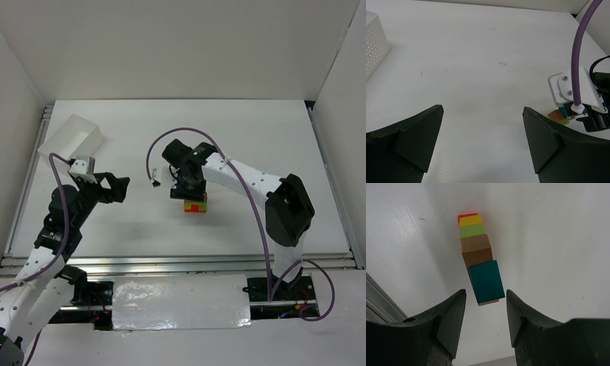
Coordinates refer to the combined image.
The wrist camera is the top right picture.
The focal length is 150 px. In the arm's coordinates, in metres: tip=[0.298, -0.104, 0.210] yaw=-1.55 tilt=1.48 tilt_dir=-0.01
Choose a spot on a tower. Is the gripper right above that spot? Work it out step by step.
Tower: pixel (558, 114)
Spot straight below the gripper: (459, 152)
Gap right in the image ≈ 0.193 m
Gap up in the image ≈ 0.070 m
Image right, in the arm's axes = (cos(yaw), sin(yaw)) = (cos(-1.55), sin(-1.55)) = (0.021, -1.000)
Image up, in the arm's axes = (-sin(yaw), cos(yaw)) = (1.000, 0.021)
Move = gap right × image right + gap up × image up = 0.193 × (0.021, -1.000) + 0.070 × (1.000, 0.021) = (0.074, -0.192) m
Target = tip + move = (0.298, -0.104) + (0.074, -0.192) = (0.372, -0.296) m
Length of the move = √(0.074² + (-0.192)²) = 0.206 m
Lined up (within 0.02 m)? 0.206 ≥ 0.02, so no
